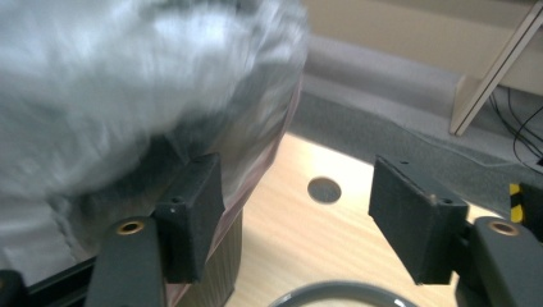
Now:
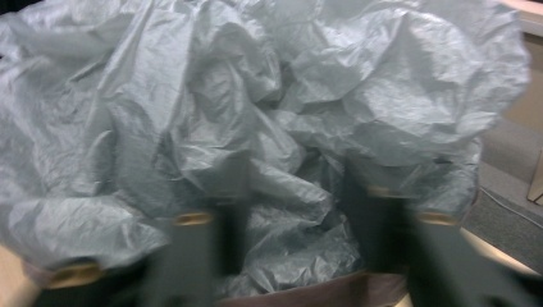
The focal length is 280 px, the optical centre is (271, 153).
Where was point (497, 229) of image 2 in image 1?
[428, 165]
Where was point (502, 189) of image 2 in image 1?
[429, 129]
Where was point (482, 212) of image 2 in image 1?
[414, 153]
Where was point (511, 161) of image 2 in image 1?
[433, 102]
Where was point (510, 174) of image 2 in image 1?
[434, 114]
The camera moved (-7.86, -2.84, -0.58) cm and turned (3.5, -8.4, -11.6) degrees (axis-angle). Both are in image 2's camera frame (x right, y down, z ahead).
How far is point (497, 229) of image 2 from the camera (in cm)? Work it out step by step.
Same point in image 1: (428, 165)
Lens distortion: small
With the camera's turn undone = (428, 165) rotated by (-3.5, 8.4, 11.6) degrees = (480, 224)
Shift in x = 480 − 497 = -17 px
Pixels from centre = 480 − 271 = 209 px
Depth = (focal length × move right − pixels from centre × move ahead) ÷ shift = (280 × (-7.86) − 209 × (-0.58)) ÷ (-17) = (-2200.8 − (-121.22)) ÷ (-17) = -2079.58 ÷ (-17) = 122.3 cm
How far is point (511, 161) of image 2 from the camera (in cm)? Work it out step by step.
Same point in image 1: (433, 102)
Lens distortion: small
With the camera's turn undone = (433, 102) rotated by (-3.5, 8.4, 11.6) degrees = (498, 156)
Shift in x = 498 − 511 = -13 px
Pixels from centre = 498 − 271 = 227 px
Depth = (focal length × move right − pixels from centre × move ahead) ÷ shift = (280 × (-7.86) − 227 × (-0.58)) ÷ (-13) = (-2200.8 − (-131.66)) ÷ (-13) = -2069.14 ÷ (-13) = 159.2 cm
